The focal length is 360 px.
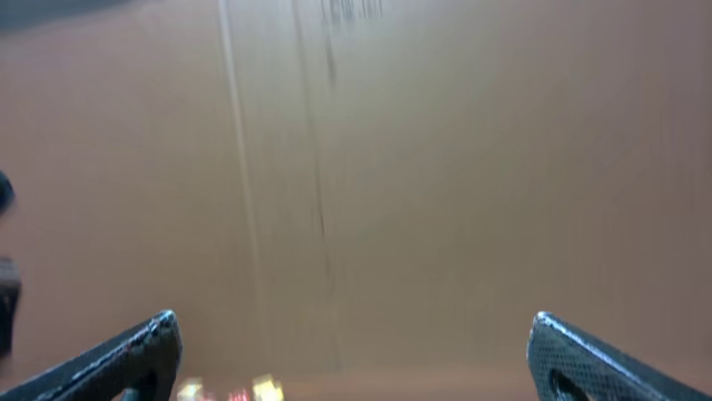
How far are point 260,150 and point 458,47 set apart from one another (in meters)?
0.386

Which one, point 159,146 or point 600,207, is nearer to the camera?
point 600,207

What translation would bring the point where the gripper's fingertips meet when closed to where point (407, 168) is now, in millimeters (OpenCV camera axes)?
(93, -86, 519)

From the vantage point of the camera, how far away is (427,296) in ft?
2.014

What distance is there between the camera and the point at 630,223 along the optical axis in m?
0.549

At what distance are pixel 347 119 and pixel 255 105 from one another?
17.6cm

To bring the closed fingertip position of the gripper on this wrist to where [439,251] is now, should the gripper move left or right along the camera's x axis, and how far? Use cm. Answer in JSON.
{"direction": "right", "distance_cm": 14.7}

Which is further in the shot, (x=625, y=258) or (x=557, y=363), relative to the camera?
(x=625, y=258)

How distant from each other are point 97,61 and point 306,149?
474 millimetres

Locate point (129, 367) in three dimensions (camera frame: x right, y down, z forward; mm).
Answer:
(-46, 35, 74)

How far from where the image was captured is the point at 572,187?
1.849ft

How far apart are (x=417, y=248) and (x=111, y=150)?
63.6 cm

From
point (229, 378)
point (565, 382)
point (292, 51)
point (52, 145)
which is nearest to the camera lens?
point (565, 382)

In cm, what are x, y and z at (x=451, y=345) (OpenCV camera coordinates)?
(16.6, 24.8, 60.8)

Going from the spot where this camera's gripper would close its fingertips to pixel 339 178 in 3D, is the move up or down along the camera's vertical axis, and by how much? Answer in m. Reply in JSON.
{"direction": "up", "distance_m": 0.070}

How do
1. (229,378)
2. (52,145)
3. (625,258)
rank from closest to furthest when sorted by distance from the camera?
(625,258) < (229,378) < (52,145)

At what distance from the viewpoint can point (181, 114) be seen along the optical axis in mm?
691

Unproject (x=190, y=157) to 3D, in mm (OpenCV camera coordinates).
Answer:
(-312, -79, 692)

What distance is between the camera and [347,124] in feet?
2.069

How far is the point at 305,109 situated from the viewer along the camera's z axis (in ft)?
2.112

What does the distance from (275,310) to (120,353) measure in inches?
24.86

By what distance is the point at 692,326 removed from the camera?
21.07 inches

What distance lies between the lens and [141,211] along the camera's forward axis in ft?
2.361

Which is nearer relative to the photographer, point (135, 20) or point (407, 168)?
point (407, 168)

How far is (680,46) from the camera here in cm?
52.7

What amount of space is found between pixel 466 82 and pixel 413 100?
90 mm

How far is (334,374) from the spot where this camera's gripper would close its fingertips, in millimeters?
624
